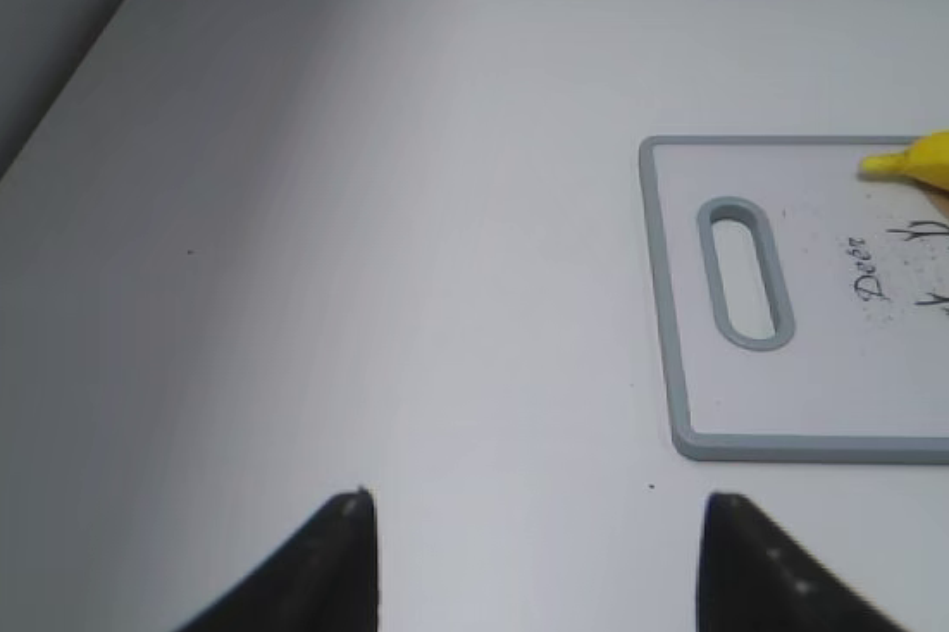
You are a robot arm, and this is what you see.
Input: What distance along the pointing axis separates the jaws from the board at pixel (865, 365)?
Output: 28.2 centimeters from the fingertips.
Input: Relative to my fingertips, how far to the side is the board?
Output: Roughly 16.3 centimeters right for the board.
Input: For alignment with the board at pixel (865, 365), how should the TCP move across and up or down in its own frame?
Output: The gripper should go 16.3 centimeters right and 8.8 centimeters down.
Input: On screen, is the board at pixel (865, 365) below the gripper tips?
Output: No.
